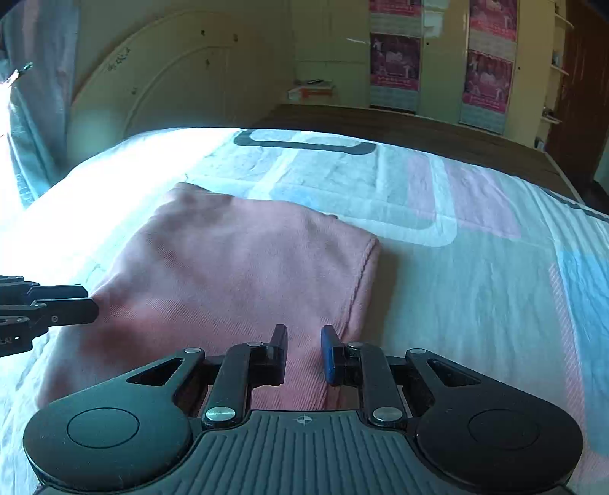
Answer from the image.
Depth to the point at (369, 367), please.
Roughly 7.8 cm.

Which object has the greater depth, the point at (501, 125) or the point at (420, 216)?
I'd go with the point at (501, 125).

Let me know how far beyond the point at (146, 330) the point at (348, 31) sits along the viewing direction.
Depth difference is 144.7 cm.

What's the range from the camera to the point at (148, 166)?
43.9 cm or so.

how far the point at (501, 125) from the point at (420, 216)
Just about 231.5 cm.

